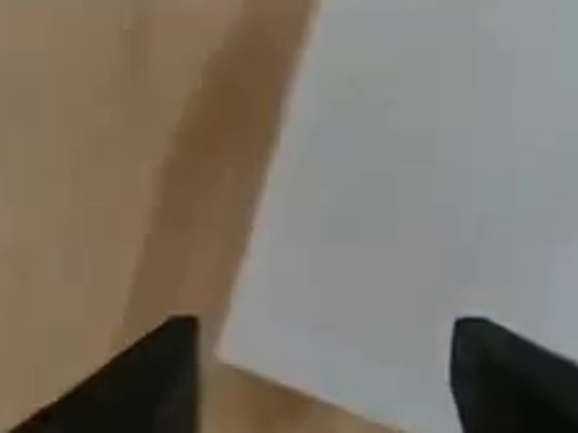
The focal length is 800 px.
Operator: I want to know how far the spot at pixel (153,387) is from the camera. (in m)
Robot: Roughly 0.085 m
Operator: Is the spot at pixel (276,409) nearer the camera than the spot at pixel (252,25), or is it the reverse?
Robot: The spot at pixel (252,25)
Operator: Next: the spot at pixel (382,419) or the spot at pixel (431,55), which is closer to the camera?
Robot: The spot at pixel (431,55)
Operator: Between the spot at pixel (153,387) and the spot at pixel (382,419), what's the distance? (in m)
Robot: Roughly 0.071 m
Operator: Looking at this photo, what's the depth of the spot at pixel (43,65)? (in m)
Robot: Roughly 0.132 m
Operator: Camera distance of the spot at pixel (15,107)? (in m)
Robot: Roughly 0.135 m
